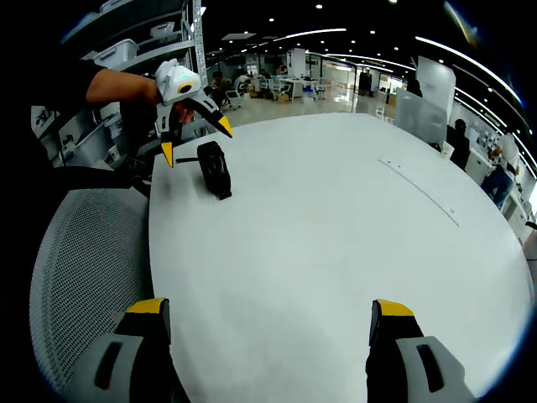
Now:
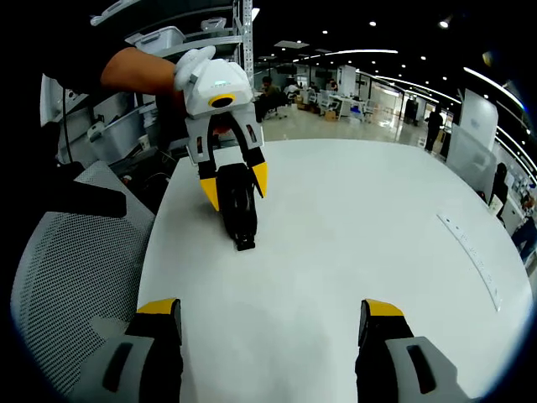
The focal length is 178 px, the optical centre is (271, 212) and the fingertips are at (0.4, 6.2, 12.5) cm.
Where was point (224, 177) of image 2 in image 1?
[202, 149]
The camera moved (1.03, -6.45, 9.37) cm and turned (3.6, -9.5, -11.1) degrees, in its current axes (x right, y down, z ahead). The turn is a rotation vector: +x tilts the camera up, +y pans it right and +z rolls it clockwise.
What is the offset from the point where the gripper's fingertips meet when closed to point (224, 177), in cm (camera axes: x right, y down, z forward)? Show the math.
In image 1: (202, 149)
Lens distortion: too large to triangulate
Estimated depth ≈ 21.4 cm
Right of the camera ≈ -5.8 cm
Down from the camera ≈ -4.4 cm
Offset = (right, down, depth) - fingertips = (-5.8, -4.4, 21.4) - (0.4, 6.2, 12.5) = (-6.2, -10.6, 8.9) cm
Would closing now pinch that exact spot? no
